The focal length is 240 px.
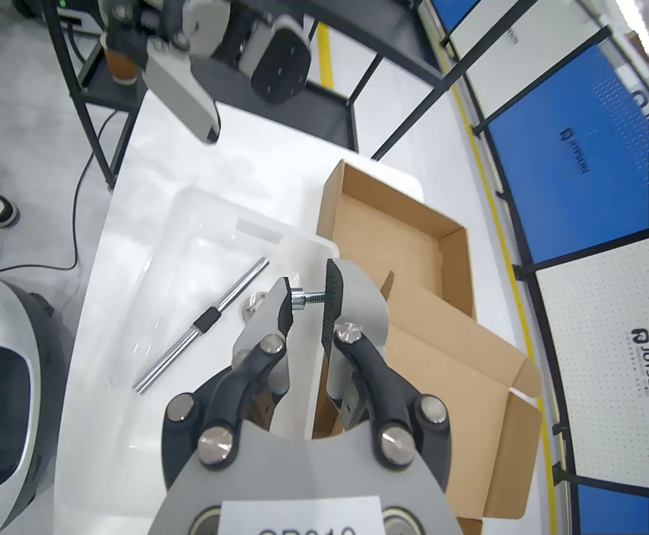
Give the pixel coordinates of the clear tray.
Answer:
(304,242)

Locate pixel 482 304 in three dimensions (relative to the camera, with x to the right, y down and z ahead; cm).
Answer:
(104.7, 27.2, 150.6)

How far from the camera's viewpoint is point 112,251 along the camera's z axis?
0.302m

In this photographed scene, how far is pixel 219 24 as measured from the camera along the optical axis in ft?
0.514

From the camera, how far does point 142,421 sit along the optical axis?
258 millimetres

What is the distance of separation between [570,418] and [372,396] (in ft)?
7.352

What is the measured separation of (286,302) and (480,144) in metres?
2.825

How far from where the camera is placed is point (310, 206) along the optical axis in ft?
1.469

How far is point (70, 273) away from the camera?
0.763 metres

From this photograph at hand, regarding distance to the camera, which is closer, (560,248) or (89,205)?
(89,205)

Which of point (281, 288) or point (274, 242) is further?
point (274, 242)

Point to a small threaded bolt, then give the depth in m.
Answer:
(303, 299), 0.116 m

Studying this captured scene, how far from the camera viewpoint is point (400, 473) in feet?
0.172

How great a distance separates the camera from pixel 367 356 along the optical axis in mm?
77

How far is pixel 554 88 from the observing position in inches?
62.49

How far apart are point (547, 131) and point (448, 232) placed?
195.5 cm

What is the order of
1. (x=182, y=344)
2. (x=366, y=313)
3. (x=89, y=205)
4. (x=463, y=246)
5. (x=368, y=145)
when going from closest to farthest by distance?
1. (x=366, y=313)
2. (x=182, y=344)
3. (x=463, y=246)
4. (x=89, y=205)
5. (x=368, y=145)

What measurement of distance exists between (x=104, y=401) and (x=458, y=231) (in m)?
0.650

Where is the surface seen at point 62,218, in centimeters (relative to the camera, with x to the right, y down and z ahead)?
(-86.5, -14.7, 79.8)
